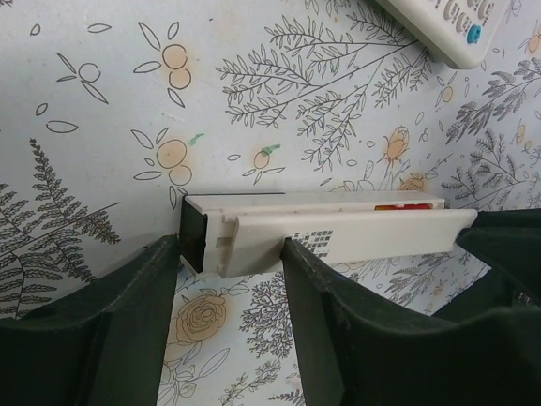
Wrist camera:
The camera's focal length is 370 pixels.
1. Follow the gripper's pointing line: does it get within 2 inches of the slim white remote control? (Y/N)
N
2. How far should I advance the hand so its fingertips are level with the slim white remote control? (Unit: inches)
about 3.6 inches
